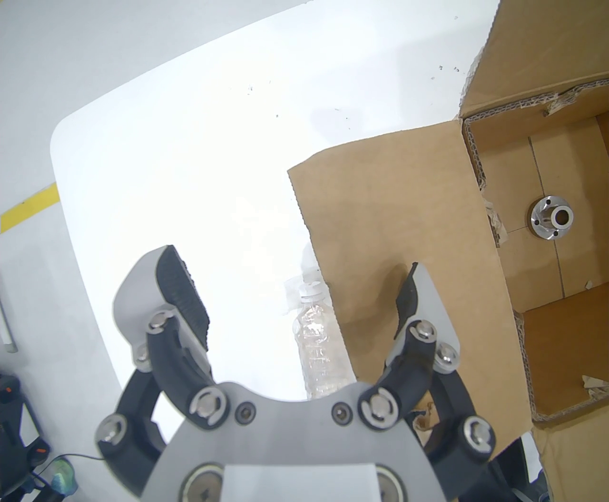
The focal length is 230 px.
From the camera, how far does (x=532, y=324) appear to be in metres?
0.265

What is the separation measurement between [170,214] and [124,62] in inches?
45.96

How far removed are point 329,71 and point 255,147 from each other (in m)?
0.141

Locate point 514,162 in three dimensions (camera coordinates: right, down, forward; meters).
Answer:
(0.282, -0.118, 0.275)

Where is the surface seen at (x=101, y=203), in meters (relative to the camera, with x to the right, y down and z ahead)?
(-0.316, -0.080, 0.353)

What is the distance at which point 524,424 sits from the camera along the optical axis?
14.3cm

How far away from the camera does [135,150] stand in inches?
13.35

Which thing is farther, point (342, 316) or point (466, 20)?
point (466, 20)

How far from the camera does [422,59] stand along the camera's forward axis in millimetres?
280

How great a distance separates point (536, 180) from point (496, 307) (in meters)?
0.263

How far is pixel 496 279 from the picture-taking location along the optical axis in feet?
0.457

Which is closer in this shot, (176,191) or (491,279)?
(491,279)

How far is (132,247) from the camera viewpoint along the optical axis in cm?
35.2

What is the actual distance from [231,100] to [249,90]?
29mm

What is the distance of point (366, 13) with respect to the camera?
28.3cm

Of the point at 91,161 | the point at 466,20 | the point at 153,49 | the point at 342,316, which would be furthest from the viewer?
the point at 153,49

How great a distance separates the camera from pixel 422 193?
0.438 feet
